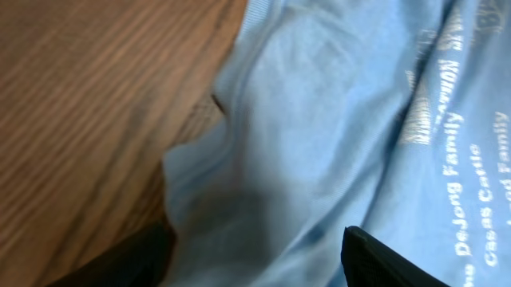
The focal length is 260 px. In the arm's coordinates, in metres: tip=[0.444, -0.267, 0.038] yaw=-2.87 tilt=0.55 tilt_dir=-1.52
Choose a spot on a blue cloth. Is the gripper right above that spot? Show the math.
Blue cloth: at (359, 139)
Where the gripper would land: (243, 214)
Error right in the picture ~ 0.068 m
Error up in the picture ~ 0.041 m
Picture right, in the arm's axes = (cos(yaw), sin(yaw)) = (cos(-2.87), sin(-2.87)) = (-0.963, -0.268)
Picture up, in the arm's axes = (-sin(yaw), cos(yaw)) = (0.268, -0.963)
Move = error right * picture right + error up * picture up = 0.068 * (-0.963, -0.268) + 0.041 * (0.268, -0.963) = (-0.054, -0.058) m
Target = tip + move = (0.444, -0.267) + (-0.054, -0.058) = (0.390, -0.325) m
Length of the move = sqrt((-0.054)**2 + (-0.058)**2) = 0.079 m
Lined up (within 0.02 m)? 0.079 >= 0.02, so no
